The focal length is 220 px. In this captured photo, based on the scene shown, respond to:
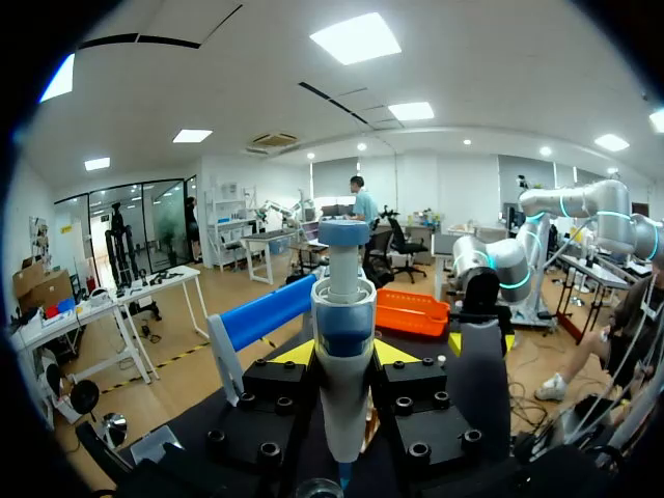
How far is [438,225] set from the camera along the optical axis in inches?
169.46

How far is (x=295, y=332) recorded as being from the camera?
207.4 cm

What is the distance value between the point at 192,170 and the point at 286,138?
9.113 feet

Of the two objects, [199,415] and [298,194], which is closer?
[199,415]

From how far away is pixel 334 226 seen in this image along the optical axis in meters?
0.07

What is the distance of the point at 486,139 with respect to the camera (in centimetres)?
310.0

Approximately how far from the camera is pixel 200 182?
395.0 cm

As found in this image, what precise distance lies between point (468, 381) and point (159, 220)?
6.40 meters

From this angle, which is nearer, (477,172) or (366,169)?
(477,172)

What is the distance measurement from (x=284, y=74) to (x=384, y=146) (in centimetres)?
337.6

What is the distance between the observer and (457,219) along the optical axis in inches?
183.80

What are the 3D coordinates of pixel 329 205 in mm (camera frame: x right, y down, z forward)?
(-374, -1545, 6244)

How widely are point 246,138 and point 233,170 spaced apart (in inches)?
48.55

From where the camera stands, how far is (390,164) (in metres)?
5.29

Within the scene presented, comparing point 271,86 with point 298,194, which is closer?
point 271,86

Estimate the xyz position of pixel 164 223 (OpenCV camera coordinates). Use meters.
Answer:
(-4.621, -0.932, 4.292)

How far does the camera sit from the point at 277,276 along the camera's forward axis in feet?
12.35

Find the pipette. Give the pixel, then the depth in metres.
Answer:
(342, 354), 0.079 metres
